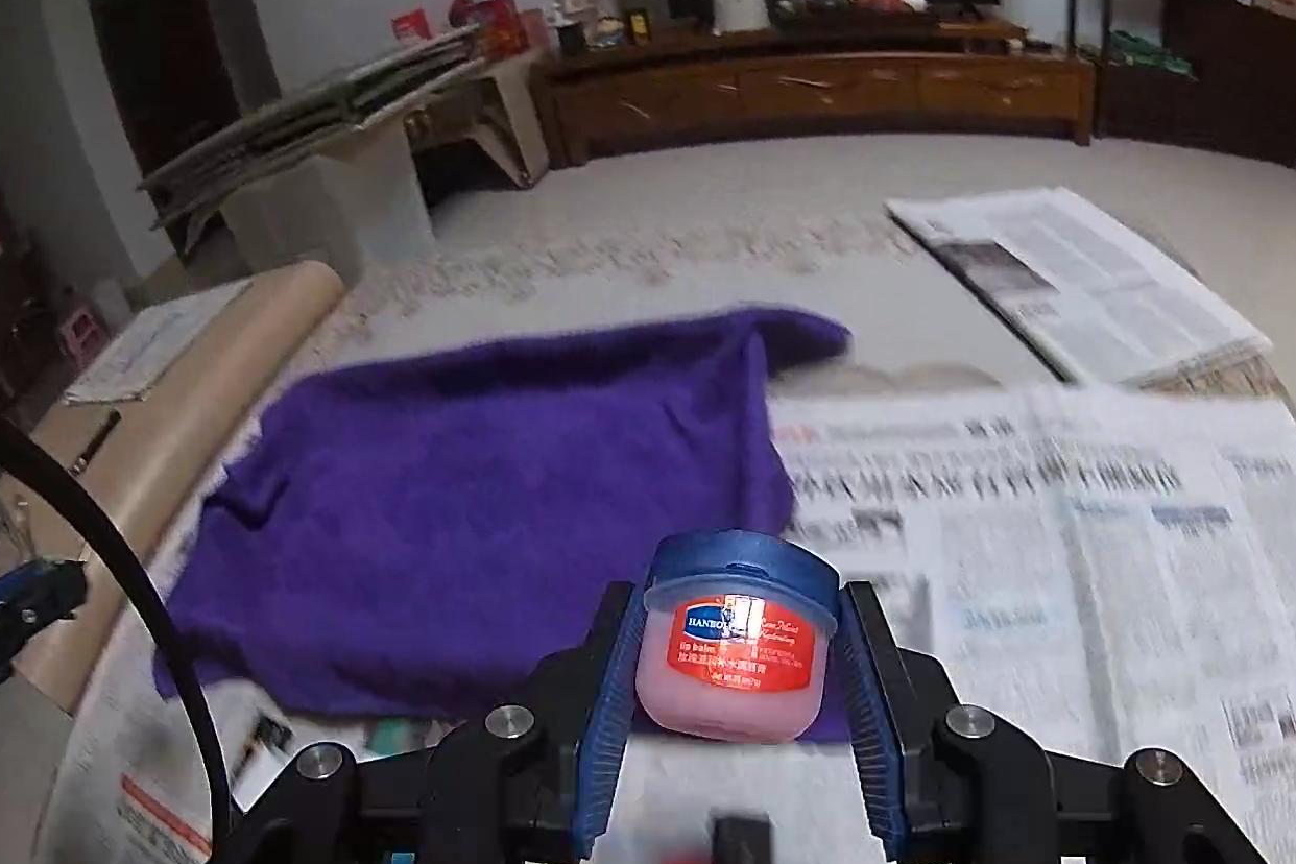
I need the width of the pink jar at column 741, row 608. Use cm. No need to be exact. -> It's about 3 cm across.
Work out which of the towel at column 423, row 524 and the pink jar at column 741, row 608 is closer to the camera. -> That's the pink jar.
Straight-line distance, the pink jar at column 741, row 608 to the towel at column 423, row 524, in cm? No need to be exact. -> It comes to 26 cm.
